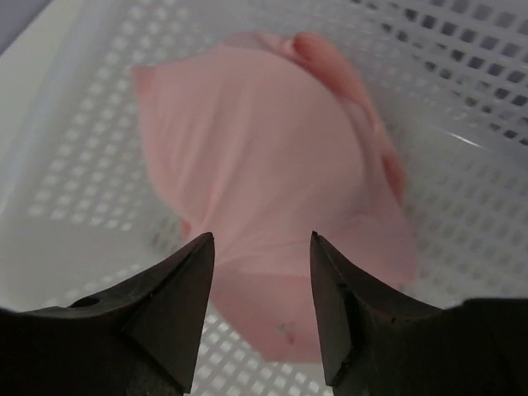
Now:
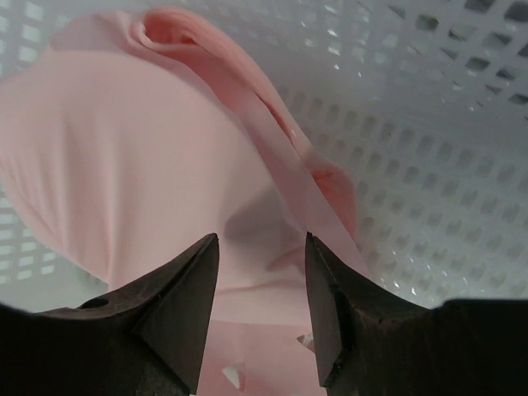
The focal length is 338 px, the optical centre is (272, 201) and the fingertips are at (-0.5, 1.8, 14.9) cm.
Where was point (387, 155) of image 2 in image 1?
[427, 162]
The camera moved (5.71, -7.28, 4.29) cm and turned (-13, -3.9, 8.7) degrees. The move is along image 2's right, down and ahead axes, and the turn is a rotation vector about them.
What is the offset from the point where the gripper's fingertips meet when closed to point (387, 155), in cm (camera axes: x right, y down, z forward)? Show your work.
Match in image 1: (427, 162)
Lens distortion: small
Without the rotation = (427, 162) rotated by (13, 3.9, -8.7) degrees = (452, 50)
Disparity in y = 50 − 155 = -105 px
Pixels from centre = 50 − 201 = -151 px
Depth = (focal length × move down − pixels from centre × move ahead) / disparity = (338 × (-7.28) − (-151) × 4.29) / (-105) = (-2460.64 − (-647.79)) / (-105) = -1812.85 / (-105) = 17.3 cm
Right of the camera = (x − centre x) × depth / focal length = (387 − 272) × 17.3 / 338 = 5.9 cm
Down from the camera = (y − centre y) × depth / focal length = (155 − 201) × 17.3 / 338 = -2.4 cm
From the fingertips = (right, down, depth) − fingertips = (5.9, -2.4, 17.3) − (-0.5, 1.8, 14.9) = (6.4, -4.2, 2.4) cm
Between the fingers? no
